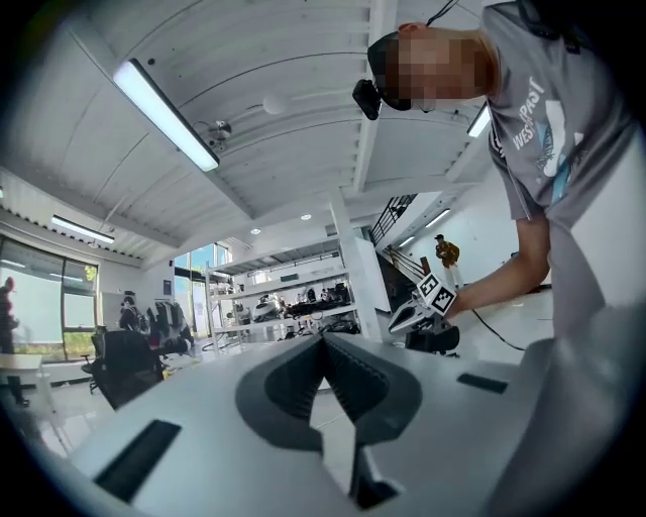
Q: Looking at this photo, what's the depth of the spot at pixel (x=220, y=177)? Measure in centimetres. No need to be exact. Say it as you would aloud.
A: one hundred eighty-five centimetres
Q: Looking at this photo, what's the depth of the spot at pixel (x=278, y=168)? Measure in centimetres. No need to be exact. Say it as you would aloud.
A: two hundred six centimetres
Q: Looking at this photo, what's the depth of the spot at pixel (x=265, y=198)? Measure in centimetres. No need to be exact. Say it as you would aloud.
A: two hundred sixty-six centimetres
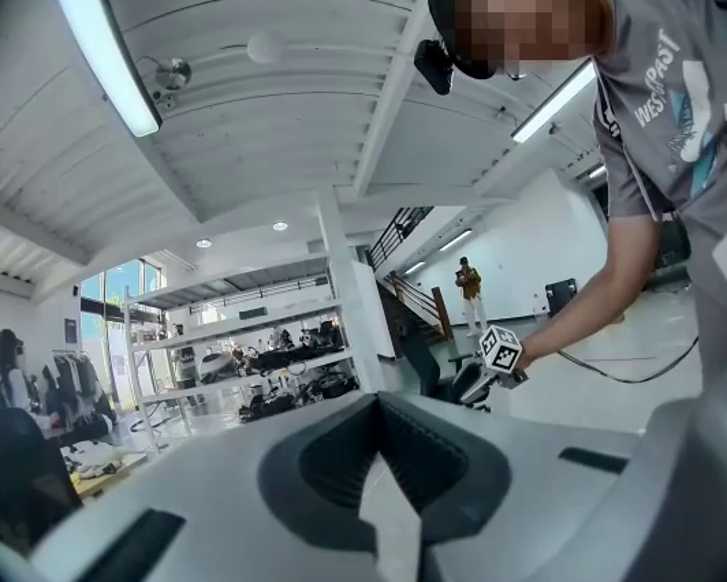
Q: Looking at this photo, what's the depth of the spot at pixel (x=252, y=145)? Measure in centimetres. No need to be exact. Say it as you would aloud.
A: one hundred seventy-one centimetres
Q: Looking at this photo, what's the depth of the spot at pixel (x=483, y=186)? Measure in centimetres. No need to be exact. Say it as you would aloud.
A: two hundred eighty-nine centimetres
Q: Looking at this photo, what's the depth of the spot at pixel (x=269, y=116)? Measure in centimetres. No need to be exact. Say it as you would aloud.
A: one hundred forty-seven centimetres
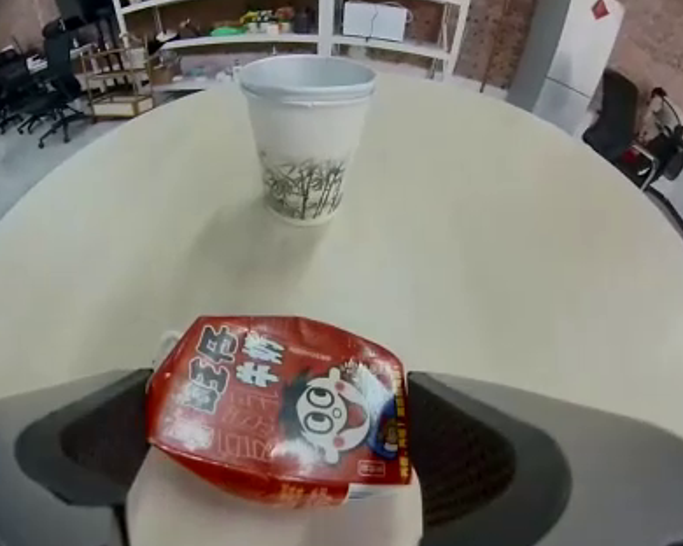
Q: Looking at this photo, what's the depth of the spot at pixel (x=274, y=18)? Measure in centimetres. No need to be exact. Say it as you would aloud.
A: one hundred fifty-nine centimetres
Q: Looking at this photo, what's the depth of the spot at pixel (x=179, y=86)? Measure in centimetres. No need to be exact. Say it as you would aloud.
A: one hundred ninety-four centimetres
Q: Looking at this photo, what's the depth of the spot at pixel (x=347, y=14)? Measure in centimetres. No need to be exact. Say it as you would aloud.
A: one hundred forty-nine centimetres
